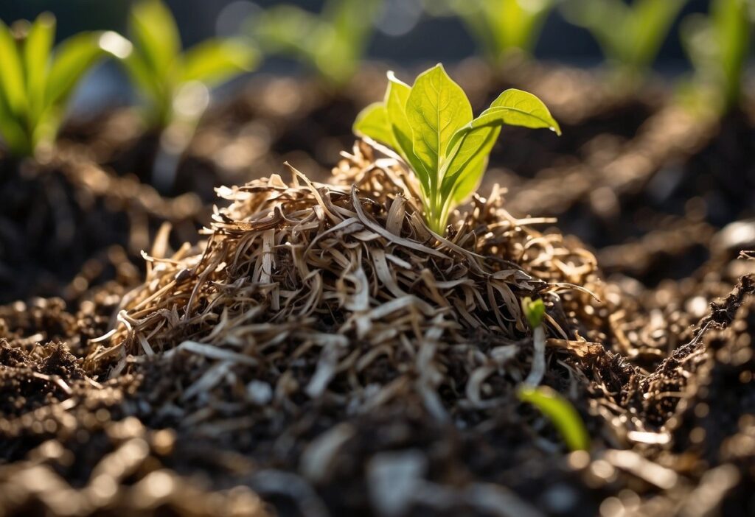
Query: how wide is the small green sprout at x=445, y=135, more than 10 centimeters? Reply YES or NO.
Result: NO.
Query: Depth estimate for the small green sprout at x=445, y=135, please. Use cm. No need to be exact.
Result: Around 40 centimeters.
